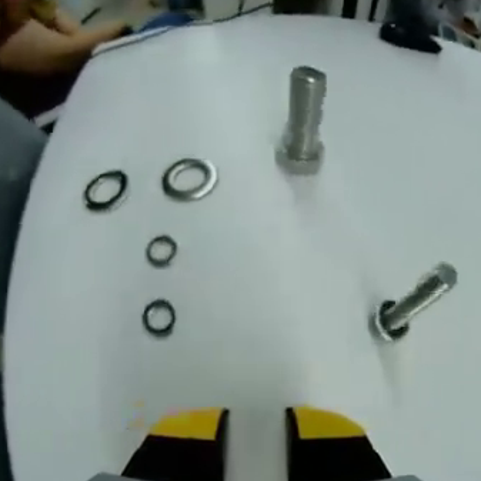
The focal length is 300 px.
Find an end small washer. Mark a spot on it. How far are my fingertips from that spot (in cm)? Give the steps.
Where the fingertips would meet: at (255, 414), depth ~ 12.5 cm
End small washer: at (157, 306), depth ~ 14.9 cm
Ahead = object depth - fingertip depth = 14.9 - 12.5 = 2.4 cm
Right of the fingertips ~ -4.9 cm
Down from the fingertips ~ -4.6 cm
Total distance = sqrt(ahead**2 + right**2 + down**2) = sqrt(2.4**2 + (-4.9)**2 + (-4.6)**2) = 7.1 cm
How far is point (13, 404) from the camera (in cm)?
12.5
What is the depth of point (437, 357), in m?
0.13
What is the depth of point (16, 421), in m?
0.12
